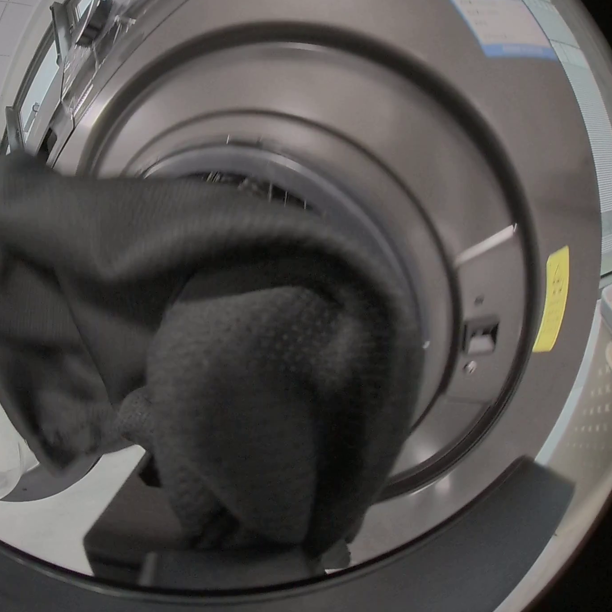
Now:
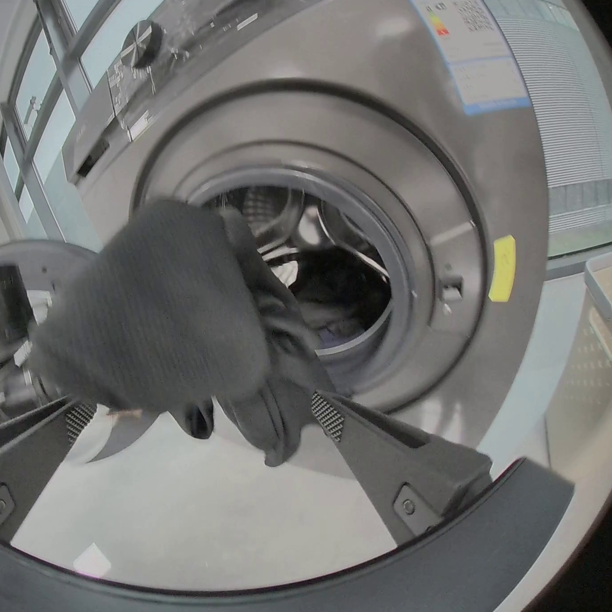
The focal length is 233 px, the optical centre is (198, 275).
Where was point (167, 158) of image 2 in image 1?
[105, 148]
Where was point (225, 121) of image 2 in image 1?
[165, 94]
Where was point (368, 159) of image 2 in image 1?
[356, 127]
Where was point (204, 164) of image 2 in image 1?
[141, 152]
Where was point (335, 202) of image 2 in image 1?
[307, 195]
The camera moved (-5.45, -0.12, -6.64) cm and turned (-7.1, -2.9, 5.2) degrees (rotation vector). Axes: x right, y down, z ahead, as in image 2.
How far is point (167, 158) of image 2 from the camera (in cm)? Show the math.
Match in image 1: (105, 148)
Lens distortion: too large to triangulate
Estimated depth ≈ 25.2 cm
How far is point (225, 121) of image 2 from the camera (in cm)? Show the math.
Match in image 1: (165, 94)
Lens distortion: too large to triangulate
Estimated depth ≈ 19.1 cm
